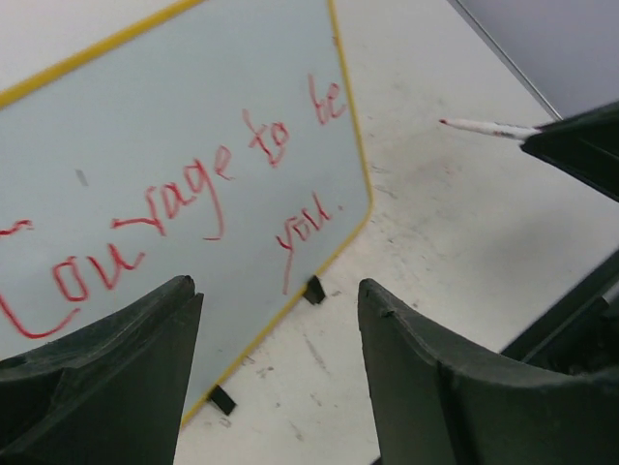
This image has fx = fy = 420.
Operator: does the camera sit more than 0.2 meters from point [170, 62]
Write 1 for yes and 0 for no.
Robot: 1
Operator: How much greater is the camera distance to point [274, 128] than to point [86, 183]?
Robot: 0.102 meters
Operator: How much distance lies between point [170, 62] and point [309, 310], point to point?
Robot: 0.283 meters
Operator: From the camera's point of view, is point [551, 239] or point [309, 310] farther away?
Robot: point [551, 239]
